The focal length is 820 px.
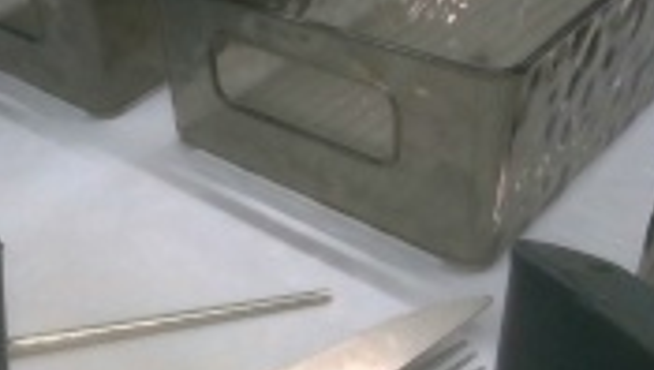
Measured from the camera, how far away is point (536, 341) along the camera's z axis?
0.311 ft

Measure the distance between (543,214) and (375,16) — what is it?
0.174 meters

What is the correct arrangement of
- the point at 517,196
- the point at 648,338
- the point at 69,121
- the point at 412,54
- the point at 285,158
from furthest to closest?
1. the point at 69,121
2. the point at 285,158
3. the point at 517,196
4. the point at 412,54
5. the point at 648,338

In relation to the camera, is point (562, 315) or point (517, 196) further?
point (517, 196)

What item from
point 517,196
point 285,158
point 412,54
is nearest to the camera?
point 412,54

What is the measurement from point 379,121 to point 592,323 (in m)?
0.240

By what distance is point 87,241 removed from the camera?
30.4 centimetres

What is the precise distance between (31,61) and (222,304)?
0.188 m

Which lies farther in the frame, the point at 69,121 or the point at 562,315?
the point at 69,121

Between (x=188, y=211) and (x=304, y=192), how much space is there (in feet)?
0.151

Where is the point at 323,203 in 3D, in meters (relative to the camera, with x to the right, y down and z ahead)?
(-0.003, 0.007, 0.316)

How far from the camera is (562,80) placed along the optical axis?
273 millimetres

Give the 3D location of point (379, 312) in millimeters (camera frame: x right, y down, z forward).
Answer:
(16, 42, 275)

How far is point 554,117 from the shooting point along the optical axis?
0.920ft

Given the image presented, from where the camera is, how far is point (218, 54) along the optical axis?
0.310 metres

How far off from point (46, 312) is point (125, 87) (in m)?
0.136

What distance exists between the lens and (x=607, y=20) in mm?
284

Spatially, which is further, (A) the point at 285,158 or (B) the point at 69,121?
(B) the point at 69,121

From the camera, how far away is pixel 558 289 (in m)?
0.091

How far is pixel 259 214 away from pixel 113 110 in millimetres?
105

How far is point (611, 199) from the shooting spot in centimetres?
32.0

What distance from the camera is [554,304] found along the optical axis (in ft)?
0.300

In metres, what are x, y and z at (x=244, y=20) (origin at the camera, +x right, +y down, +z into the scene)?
(-0.030, -0.058, 0.290)
